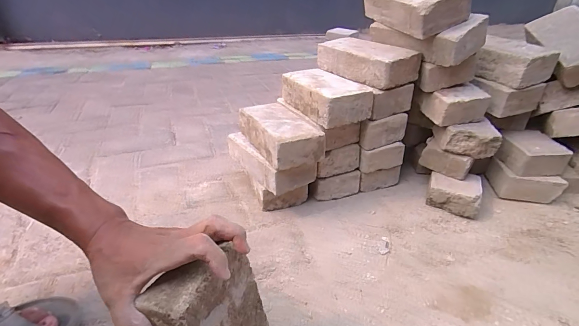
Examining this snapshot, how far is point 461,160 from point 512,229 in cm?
17.0

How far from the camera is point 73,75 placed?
5.016 ft

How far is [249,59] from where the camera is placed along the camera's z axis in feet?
6.119

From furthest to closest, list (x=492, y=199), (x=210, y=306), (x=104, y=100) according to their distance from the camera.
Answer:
1. (x=104, y=100)
2. (x=492, y=199)
3. (x=210, y=306)

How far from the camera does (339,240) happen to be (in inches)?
24.16

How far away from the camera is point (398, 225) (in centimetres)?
65.5

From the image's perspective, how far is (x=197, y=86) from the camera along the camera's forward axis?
1.418 metres

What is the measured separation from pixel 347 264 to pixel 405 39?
1.492 feet

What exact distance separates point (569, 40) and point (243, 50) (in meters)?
1.885

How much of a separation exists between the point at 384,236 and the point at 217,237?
42.1 centimetres

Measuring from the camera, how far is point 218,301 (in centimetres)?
30.5

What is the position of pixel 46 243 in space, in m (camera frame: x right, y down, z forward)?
(-0.462, 0.152, 0.597)

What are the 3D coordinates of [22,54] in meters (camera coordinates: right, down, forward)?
(-1.580, -0.643, 1.857)

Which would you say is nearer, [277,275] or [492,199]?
[277,275]

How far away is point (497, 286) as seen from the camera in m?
0.530

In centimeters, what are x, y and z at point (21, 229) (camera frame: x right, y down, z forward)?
(-53.2, 13.3, 62.4)

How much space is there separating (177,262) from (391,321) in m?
0.356

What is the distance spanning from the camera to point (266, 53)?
2.050m

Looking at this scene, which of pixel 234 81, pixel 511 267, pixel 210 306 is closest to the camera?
pixel 210 306

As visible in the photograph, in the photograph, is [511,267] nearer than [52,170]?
No

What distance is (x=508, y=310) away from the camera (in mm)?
491

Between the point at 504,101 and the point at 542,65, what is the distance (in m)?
0.089

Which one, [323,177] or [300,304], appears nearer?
[300,304]
